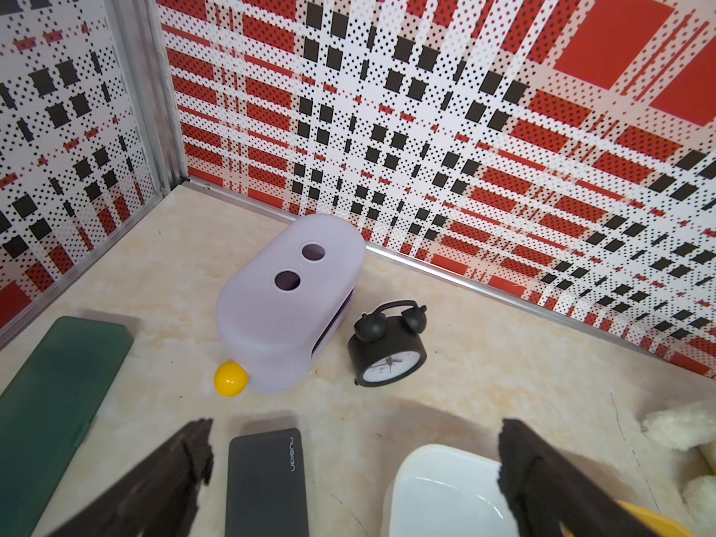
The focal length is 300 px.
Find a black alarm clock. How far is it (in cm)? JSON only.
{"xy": [384, 345], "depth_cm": 32.4}
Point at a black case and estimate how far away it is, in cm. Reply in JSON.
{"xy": [265, 506], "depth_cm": 26.5}
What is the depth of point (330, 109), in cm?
42.4
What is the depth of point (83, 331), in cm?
31.1
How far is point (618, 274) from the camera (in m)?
0.502
